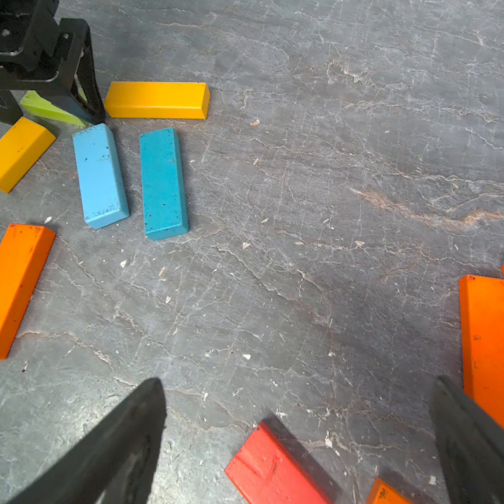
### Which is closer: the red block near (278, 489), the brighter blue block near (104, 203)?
The red block

